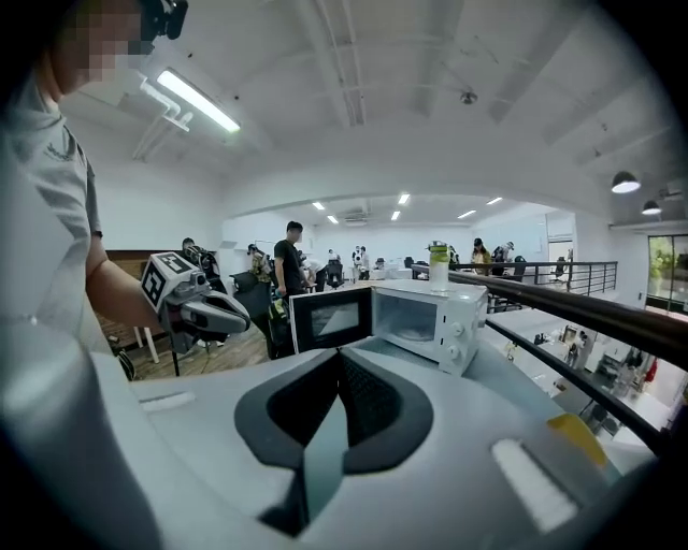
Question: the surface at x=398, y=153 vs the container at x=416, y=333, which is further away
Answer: surface at x=398, y=153

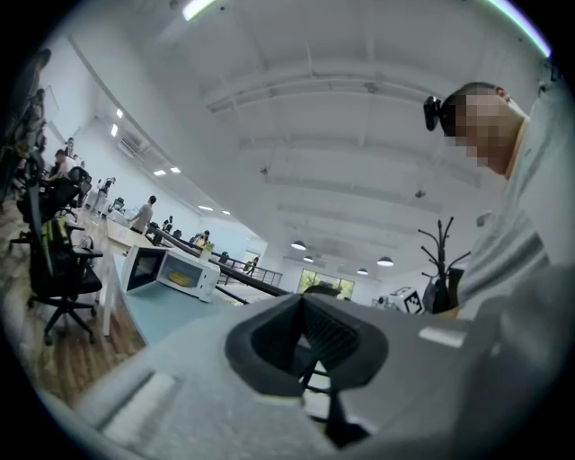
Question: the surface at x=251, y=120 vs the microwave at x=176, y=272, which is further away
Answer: surface at x=251, y=120

